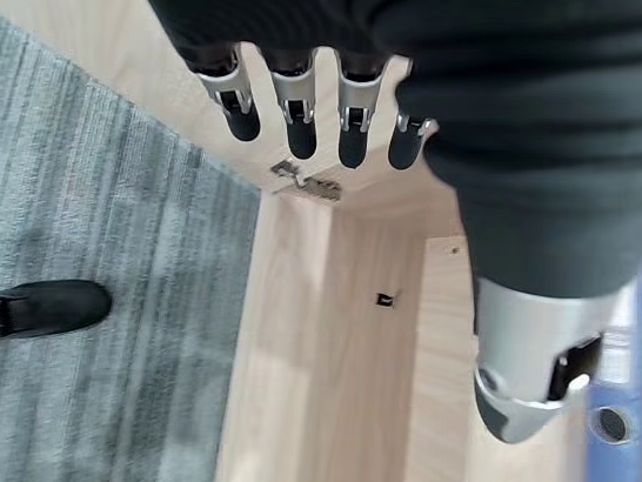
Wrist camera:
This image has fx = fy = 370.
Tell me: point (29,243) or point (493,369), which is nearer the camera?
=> point (493,369)
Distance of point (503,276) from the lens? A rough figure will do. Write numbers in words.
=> seven centimetres
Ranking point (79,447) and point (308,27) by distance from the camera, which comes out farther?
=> point (79,447)
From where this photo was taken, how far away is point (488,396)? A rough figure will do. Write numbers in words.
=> nine centimetres
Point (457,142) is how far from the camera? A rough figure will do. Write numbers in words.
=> seven centimetres
